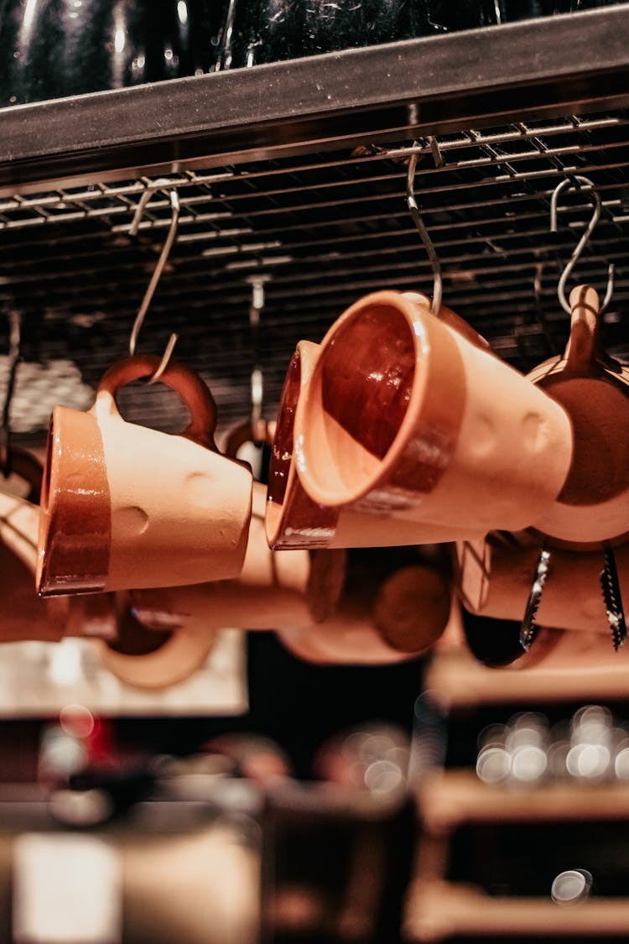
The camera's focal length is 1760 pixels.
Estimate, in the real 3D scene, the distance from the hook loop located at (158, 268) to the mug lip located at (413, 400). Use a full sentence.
The vector from the hook loop located at (158, 268) to the mug lip located at (413, 400) has a length of 18.6 centimetres.
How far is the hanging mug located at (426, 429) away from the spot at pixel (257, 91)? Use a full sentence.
Between the hanging mug located at (426, 429) and the spot at pixel (257, 91), the distance is 15.0 centimetres.
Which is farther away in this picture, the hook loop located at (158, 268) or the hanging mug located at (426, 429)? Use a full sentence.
Of the hook loop located at (158, 268) and the hanging mug located at (426, 429), the one with the larger depth is the hook loop.
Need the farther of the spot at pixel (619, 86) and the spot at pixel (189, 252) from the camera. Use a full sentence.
Of the spot at pixel (619, 86) and the spot at pixel (189, 252), the more remote from the camera is the spot at pixel (189, 252).
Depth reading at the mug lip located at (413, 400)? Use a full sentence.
From the viewpoint of this photo, the mug lip located at (413, 400) is 57.1 centimetres away.
